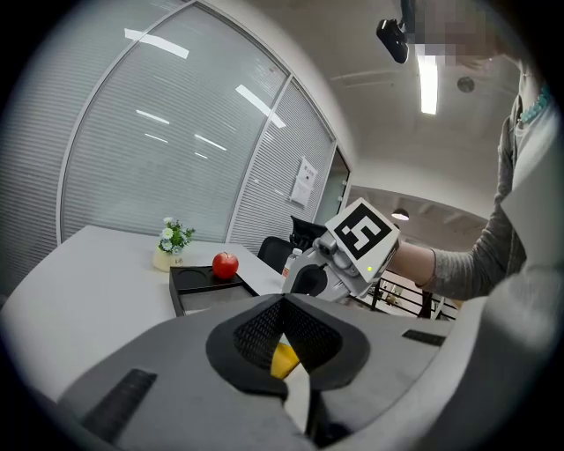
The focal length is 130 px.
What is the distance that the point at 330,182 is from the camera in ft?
8.193

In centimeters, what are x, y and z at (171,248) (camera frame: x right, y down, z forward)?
(-37.6, 7.8, 36.9)

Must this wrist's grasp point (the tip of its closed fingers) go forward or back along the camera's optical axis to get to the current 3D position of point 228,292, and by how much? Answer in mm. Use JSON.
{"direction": "forward", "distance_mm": 233}

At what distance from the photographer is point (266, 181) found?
1104 mm

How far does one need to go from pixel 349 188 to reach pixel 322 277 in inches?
110.24

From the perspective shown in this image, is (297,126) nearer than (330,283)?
No

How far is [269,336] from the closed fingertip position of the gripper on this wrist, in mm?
44

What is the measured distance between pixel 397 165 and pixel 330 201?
1664 millimetres

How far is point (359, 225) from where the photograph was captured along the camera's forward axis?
0.472ft

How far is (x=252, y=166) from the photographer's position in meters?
0.967

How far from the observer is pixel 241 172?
0.925 metres

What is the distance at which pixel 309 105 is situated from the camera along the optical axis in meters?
1.199

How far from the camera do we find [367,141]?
247.5 cm

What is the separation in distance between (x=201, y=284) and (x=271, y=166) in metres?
1.046

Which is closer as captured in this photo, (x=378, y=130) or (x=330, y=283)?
(x=330, y=283)

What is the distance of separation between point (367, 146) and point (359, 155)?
0.336m

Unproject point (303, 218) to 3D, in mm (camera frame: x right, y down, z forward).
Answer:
(261, -97, 1633)

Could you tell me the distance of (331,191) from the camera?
250.0 cm

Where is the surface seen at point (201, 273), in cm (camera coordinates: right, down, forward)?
(-25.0, 14.7, 36.0)

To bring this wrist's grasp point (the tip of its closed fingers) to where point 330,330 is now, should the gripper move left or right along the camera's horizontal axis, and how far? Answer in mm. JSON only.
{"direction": "right", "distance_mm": 17}

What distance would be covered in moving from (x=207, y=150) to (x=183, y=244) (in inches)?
23.96

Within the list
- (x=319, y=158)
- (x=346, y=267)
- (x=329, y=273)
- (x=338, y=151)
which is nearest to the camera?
(x=346, y=267)

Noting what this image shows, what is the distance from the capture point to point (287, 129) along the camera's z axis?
109.5 centimetres

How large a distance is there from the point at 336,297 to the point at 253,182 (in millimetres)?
1018

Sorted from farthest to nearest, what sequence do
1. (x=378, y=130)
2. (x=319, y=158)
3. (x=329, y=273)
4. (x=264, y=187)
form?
1. (x=378, y=130)
2. (x=319, y=158)
3. (x=264, y=187)
4. (x=329, y=273)

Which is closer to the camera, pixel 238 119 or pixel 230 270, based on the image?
pixel 230 270

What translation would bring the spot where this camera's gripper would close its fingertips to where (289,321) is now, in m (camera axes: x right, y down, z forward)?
(-0.002, 0.024, -0.015)
